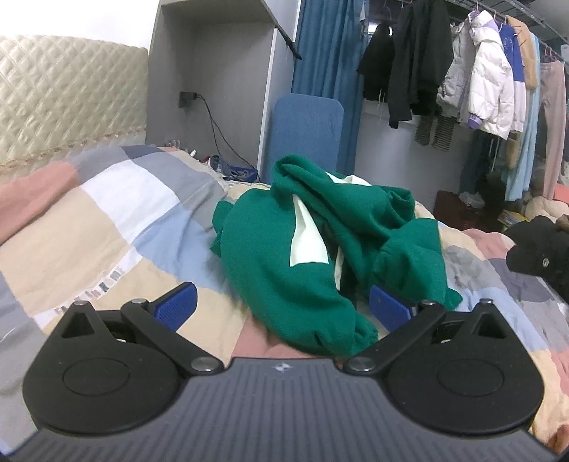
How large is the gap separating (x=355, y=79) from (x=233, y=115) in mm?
1392

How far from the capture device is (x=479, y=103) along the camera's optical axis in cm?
109.4

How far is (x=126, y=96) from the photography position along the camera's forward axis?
0.81 meters

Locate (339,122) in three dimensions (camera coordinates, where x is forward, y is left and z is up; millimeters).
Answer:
(1402, -317, 582)

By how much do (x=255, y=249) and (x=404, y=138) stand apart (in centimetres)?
251.2

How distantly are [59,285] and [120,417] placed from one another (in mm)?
393

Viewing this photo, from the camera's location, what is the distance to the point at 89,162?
1.523ft

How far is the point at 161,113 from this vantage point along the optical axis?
1.15 m

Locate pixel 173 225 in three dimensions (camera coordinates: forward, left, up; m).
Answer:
(0.510, 0.218, 0.003)

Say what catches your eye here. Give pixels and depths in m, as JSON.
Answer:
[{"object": "bed", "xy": [107, 227], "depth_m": 0.414}]

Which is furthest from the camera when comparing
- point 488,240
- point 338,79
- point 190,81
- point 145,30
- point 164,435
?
point 338,79

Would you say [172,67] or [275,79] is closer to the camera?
[172,67]

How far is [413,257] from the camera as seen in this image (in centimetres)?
30.3

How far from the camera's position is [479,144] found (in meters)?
2.02

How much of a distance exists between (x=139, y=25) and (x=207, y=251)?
107.8 centimetres

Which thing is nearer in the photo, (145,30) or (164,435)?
(164,435)

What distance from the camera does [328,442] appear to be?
37 mm

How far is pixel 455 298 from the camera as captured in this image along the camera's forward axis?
14.24 inches
